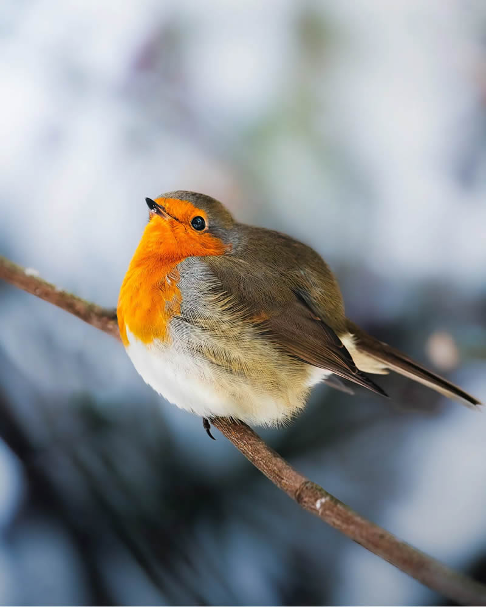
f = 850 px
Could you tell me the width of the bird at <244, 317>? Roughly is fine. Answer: About 7 cm
